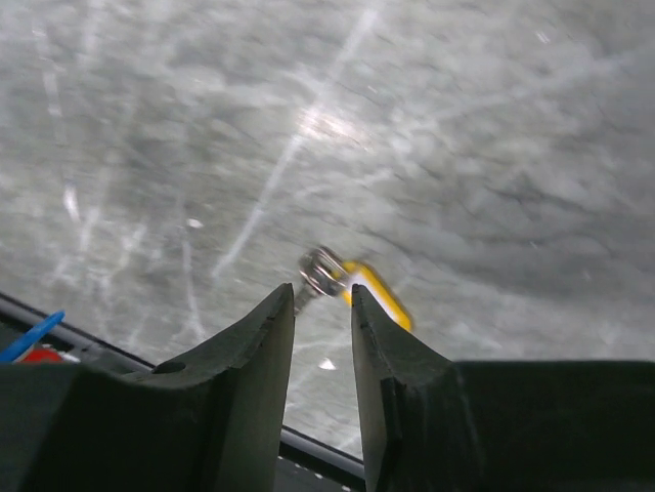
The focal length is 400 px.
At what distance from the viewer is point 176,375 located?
0.067 meters

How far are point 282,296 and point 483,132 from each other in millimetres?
91

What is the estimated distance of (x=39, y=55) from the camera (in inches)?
7.64

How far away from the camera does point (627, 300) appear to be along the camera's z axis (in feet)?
0.509

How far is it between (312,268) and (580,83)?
0.131 metres

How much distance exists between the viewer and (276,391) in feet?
0.348

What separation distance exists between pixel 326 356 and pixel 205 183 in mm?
113

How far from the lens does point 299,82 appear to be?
0.518 ft

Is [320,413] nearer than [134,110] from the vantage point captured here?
No

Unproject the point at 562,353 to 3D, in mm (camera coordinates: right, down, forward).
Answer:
(100, 48, 175)

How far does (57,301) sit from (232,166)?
0.678 feet

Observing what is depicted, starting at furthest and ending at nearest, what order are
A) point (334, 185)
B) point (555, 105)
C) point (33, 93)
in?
1. point (33, 93)
2. point (334, 185)
3. point (555, 105)

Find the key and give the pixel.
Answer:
(383, 295)

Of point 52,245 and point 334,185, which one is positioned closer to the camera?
point 334,185

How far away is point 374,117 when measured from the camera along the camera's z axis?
155 millimetres

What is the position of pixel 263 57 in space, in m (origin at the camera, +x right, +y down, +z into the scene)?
(-0.028, -0.073, 0.158)

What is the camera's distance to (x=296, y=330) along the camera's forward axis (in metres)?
0.224

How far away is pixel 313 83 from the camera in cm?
15.6
